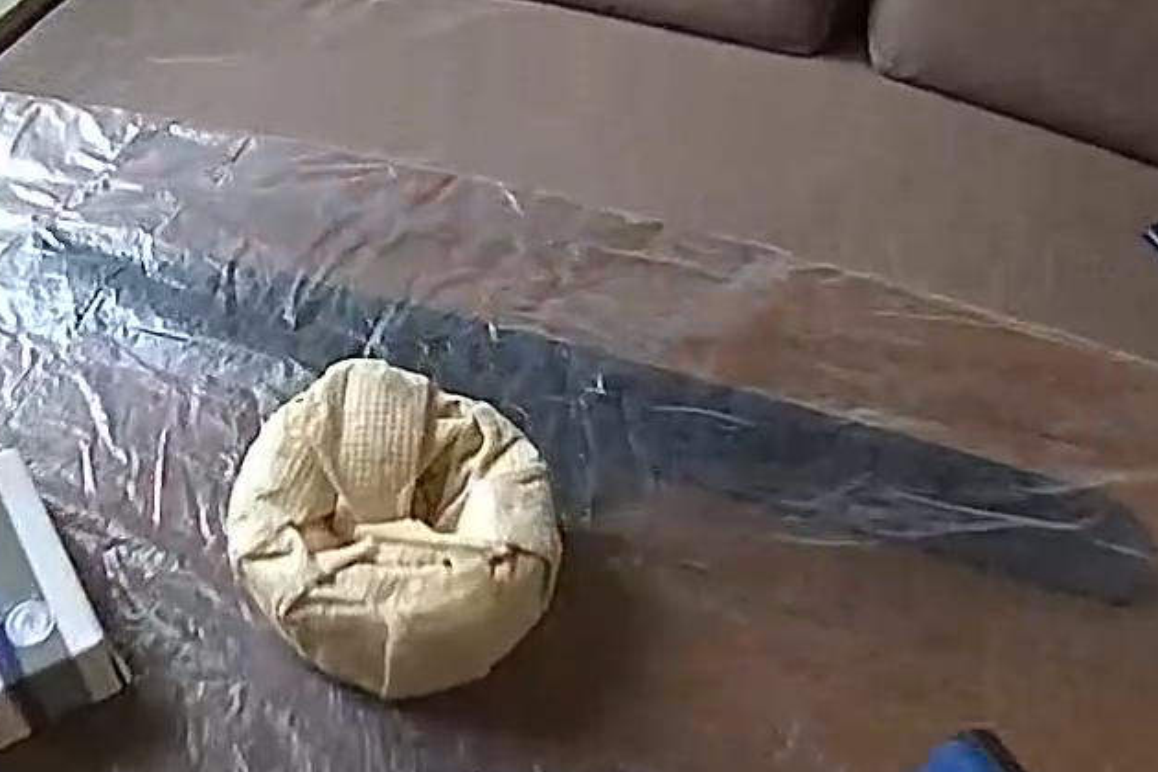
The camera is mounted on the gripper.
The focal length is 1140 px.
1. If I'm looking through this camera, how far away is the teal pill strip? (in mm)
No teal pill strip in view.
2. Locate a crumpled cream wad and estimate the distance from the camera (mm).
<397, 546>, 182 millimetres
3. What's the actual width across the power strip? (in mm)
Can't see any power strip.
